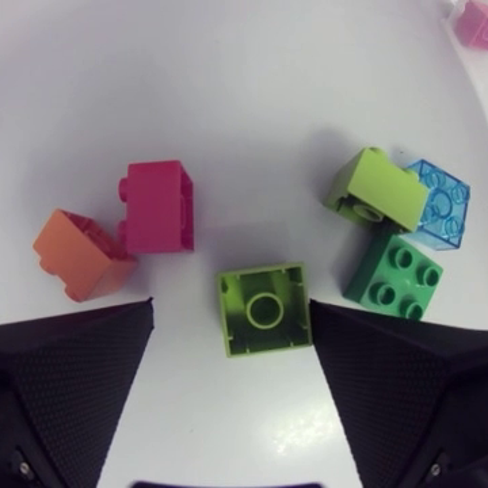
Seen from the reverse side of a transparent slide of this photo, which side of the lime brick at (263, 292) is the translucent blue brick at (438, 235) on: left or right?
Left.
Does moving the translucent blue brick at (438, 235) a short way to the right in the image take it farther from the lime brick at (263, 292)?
Yes.
